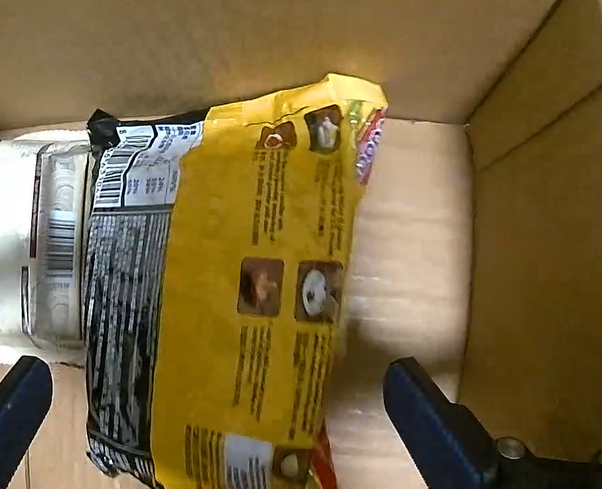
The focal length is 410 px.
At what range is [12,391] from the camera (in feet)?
0.239

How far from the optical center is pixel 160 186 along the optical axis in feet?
0.422

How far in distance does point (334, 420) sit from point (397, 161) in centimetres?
9.5

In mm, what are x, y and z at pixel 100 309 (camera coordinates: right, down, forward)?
(-67, 22, 125)

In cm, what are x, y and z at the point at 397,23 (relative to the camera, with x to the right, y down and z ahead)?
(3.1, -6.3, 10.5)

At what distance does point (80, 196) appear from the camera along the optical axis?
0.138 m

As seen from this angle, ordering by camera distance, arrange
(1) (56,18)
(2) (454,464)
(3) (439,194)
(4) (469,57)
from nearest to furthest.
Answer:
(2) (454,464), (1) (56,18), (4) (469,57), (3) (439,194)

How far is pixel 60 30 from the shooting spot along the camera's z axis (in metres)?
0.100

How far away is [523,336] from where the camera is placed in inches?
4.24

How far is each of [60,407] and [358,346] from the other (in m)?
0.124

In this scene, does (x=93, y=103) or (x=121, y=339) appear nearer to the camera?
(x=121, y=339)

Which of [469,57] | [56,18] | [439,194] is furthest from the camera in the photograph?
[439,194]

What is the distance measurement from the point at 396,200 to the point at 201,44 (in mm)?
85

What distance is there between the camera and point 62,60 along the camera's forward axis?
0.116 metres

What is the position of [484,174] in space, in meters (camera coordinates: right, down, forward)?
(0.069, -0.025, 0.139)

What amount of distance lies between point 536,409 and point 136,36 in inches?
6.36

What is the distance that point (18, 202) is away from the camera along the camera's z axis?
13.3cm

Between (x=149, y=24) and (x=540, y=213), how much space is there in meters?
0.127

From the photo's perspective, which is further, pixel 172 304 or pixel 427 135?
pixel 427 135

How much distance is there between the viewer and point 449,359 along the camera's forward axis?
13.9 centimetres

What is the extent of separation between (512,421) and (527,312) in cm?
3.3

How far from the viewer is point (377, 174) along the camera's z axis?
0.476 ft

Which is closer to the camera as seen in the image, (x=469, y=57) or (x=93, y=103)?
(x=469, y=57)
